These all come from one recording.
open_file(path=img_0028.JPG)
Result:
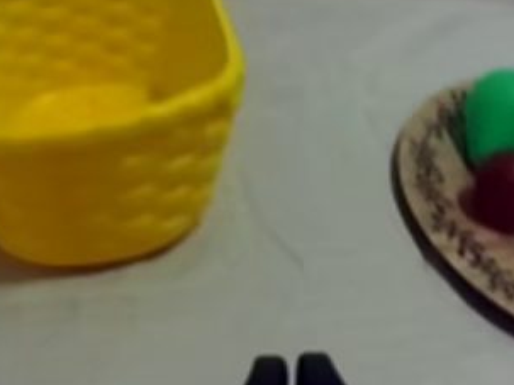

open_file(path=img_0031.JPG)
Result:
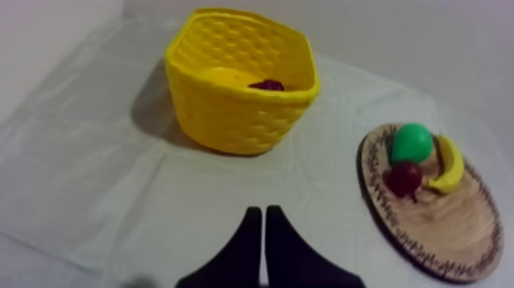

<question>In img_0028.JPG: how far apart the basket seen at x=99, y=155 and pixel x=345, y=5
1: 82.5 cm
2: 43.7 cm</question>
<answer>2</answer>
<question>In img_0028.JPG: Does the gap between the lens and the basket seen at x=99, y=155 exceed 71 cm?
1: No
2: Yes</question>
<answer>1</answer>
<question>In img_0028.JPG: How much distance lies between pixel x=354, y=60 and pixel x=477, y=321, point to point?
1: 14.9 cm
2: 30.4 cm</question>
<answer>2</answer>
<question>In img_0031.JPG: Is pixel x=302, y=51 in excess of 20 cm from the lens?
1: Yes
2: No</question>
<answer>1</answer>
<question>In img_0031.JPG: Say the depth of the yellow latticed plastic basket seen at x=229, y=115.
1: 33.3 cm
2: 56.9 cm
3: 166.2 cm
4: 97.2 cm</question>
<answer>1</answer>
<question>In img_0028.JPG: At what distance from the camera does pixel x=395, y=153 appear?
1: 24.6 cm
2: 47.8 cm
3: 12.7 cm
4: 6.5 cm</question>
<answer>2</answer>
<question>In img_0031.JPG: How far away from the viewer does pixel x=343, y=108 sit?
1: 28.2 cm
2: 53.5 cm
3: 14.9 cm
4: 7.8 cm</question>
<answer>2</answer>
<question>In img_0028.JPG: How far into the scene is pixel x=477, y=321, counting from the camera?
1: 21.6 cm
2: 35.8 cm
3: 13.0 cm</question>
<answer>2</answer>
